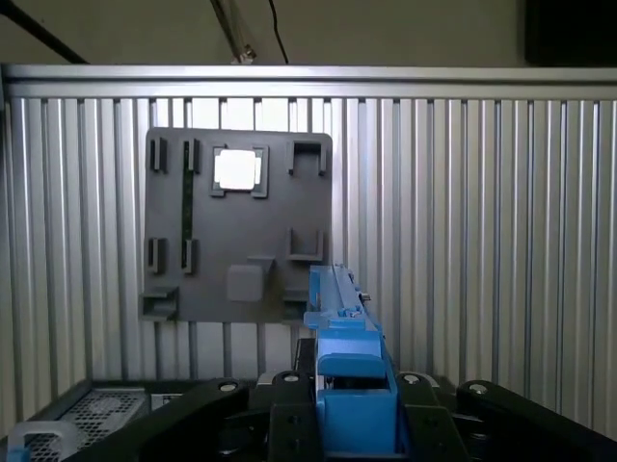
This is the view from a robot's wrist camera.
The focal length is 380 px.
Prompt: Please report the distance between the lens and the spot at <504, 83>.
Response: ~45cm

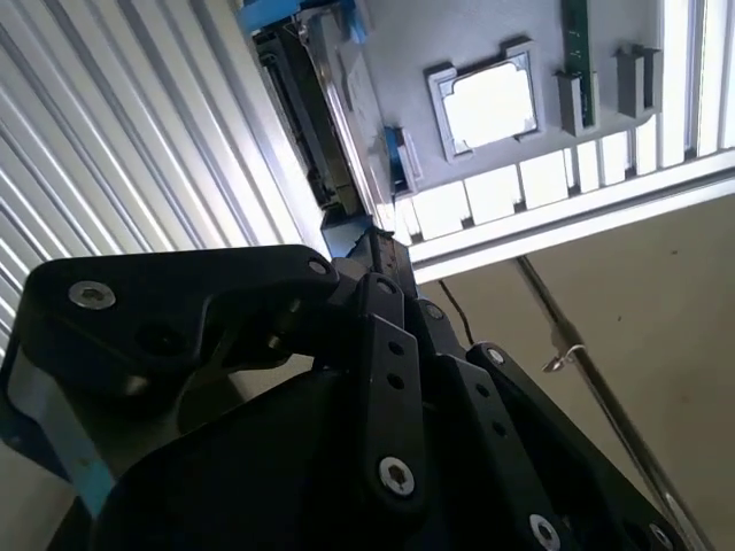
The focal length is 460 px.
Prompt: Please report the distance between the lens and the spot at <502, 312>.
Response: ~120cm

